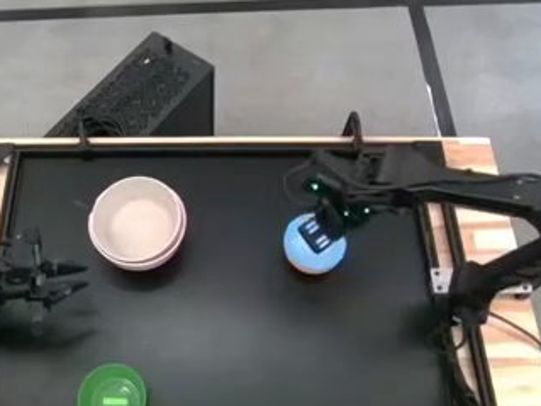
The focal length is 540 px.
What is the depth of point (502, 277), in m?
0.828
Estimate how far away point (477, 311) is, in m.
0.918
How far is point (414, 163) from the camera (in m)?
0.729
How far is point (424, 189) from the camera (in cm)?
71.6
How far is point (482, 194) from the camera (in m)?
0.685
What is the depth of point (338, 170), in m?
0.789
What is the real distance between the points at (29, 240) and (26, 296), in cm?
9.7
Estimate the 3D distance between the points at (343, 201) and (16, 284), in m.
0.536
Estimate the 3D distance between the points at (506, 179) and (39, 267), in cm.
71.9
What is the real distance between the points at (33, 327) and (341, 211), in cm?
52.3
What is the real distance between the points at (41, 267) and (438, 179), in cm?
63.8
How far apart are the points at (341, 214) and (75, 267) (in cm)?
45.7
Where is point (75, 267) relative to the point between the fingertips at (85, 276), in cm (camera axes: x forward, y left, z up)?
-0.2, 1.7, 1.5
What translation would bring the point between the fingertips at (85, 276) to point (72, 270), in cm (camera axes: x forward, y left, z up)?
0.4, 2.4, 0.8
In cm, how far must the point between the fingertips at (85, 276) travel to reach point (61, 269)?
4.2
